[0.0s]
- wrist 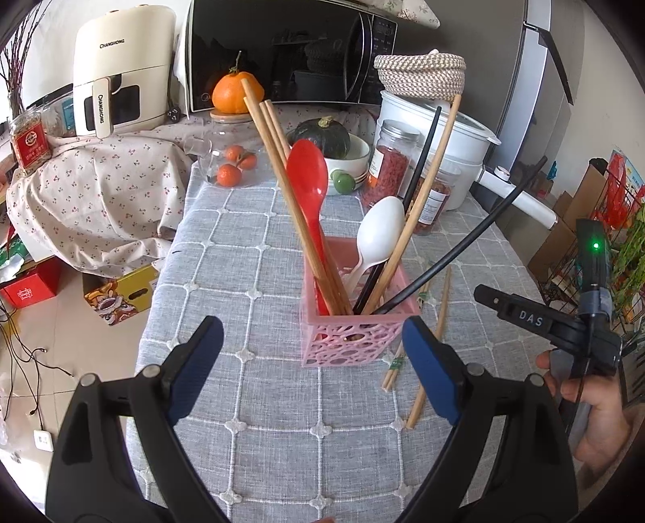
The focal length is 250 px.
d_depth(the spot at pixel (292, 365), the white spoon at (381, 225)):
41 mm
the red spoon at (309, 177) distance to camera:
150 mm
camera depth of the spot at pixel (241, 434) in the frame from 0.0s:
160 mm
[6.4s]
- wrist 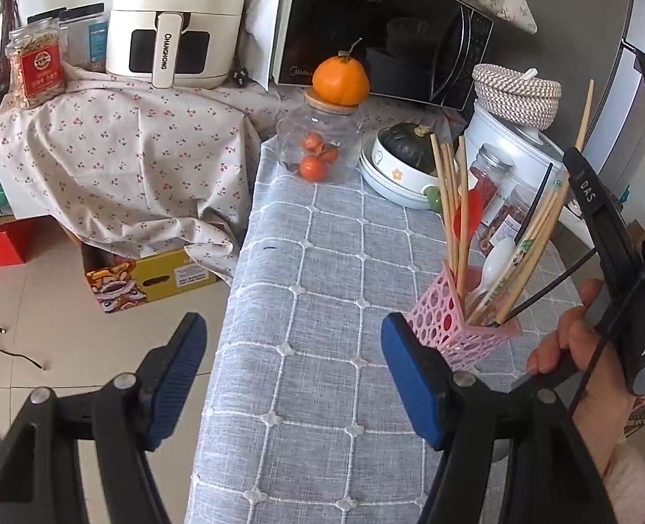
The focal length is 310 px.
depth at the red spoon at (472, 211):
227 mm
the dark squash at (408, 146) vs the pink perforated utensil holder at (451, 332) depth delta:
201 mm
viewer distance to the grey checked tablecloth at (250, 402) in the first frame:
182 mm
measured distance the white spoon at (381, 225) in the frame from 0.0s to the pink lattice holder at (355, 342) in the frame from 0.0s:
89 mm
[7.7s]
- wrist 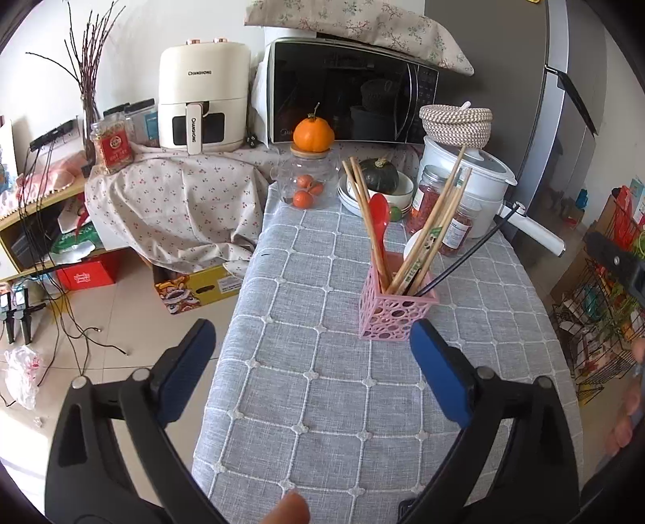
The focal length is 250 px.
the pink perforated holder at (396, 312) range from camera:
269 mm
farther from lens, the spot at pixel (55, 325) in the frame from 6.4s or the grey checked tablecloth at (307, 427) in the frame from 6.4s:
The spot at pixel (55, 325) in the frame from 6.4s
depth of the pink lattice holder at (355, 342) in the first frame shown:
177 mm
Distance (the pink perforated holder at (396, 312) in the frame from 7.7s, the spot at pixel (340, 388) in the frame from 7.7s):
113 mm
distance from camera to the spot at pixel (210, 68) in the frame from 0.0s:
318 mm
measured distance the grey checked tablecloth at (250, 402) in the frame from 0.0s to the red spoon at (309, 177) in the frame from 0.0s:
187 mm
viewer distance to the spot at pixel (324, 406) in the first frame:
188 mm
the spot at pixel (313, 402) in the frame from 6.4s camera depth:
256 mm
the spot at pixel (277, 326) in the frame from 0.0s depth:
240 mm
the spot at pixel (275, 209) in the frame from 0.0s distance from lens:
369 mm
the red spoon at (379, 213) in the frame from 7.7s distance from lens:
262 mm
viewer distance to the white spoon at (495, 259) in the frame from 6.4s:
256 mm
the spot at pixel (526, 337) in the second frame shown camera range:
366 mm
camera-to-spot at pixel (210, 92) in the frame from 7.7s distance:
435 mm
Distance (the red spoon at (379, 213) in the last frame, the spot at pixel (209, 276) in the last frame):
531 mm
